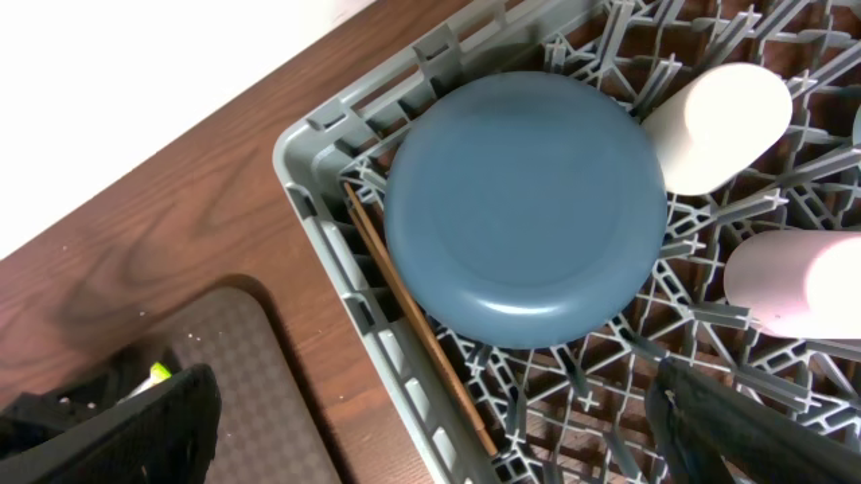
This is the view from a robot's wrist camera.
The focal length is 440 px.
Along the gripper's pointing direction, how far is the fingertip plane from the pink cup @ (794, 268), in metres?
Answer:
around 0.151m
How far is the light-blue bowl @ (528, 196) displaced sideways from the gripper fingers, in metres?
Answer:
right 0.062m
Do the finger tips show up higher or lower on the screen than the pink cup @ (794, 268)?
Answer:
lower
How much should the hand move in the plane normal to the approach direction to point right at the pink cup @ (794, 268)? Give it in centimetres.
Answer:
right 21.2cm / down 4.7cm
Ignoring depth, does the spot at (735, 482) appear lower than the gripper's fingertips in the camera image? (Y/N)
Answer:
Y
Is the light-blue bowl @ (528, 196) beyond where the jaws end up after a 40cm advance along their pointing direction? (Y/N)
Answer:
N
